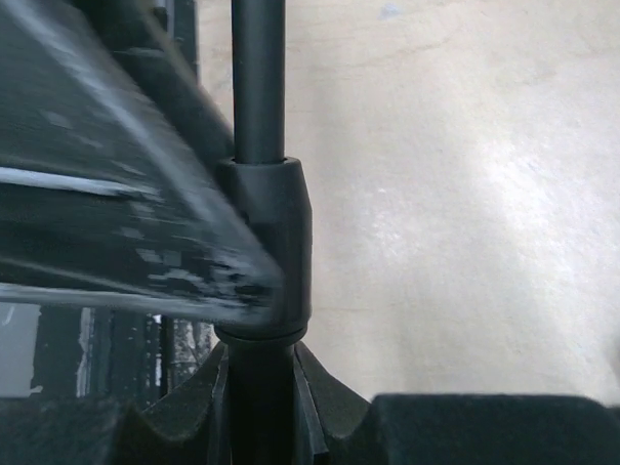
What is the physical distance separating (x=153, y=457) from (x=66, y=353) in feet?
1.120

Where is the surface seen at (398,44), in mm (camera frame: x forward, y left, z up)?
(378, -72, 155)

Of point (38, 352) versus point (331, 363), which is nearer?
point (331, 363)

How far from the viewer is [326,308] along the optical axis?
0.303 meters

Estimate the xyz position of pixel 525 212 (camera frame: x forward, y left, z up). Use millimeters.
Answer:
(300, -138, 13)

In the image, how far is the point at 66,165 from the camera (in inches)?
3.06

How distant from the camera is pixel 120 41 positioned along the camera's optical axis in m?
0.106

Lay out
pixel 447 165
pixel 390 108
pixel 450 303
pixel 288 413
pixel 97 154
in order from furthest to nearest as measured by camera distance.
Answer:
pixel 390 108 > pixel 447 165 > pixel 450 303 > pixel 288 413 > pixel 97 154

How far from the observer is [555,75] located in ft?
1.096

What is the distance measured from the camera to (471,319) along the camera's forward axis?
281 millimetres

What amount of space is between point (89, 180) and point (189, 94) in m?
0.045

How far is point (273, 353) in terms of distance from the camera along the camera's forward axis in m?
0.101

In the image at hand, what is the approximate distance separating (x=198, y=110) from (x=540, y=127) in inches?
11.08

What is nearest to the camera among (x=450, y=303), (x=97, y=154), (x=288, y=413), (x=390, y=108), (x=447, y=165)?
(x=97, y=154)

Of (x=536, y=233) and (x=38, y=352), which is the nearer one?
(x=536, y=233)

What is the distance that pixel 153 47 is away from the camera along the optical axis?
112mm

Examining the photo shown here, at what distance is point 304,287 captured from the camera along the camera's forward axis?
0.100 metres

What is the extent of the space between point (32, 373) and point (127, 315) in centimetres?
8.9

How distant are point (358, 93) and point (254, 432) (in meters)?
0.311

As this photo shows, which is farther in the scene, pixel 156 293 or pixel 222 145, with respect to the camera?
pixel 222 145

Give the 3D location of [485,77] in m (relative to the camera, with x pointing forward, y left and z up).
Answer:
(0.347, -0.130, 0.116)

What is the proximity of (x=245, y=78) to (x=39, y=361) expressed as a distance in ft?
1.110

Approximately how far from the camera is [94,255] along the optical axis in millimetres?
83
